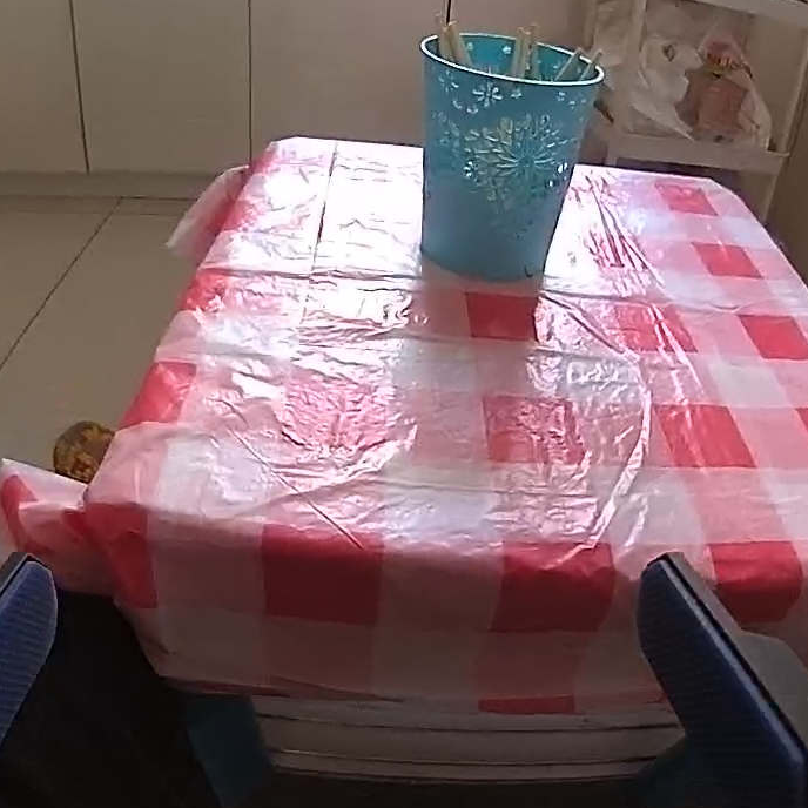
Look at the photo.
- Quick check: width of the blue bucket at pixel (499, 142)?
- I'd estimate 10.9 centimeters.
- What depth does the camera see the blue bucket at pixel (499, 142) at?
- Approximately 45.6 centimeters.
- depth of the red-and-white checked cloth at pixel (376, 476)
- It's 36.3 centimeters away.
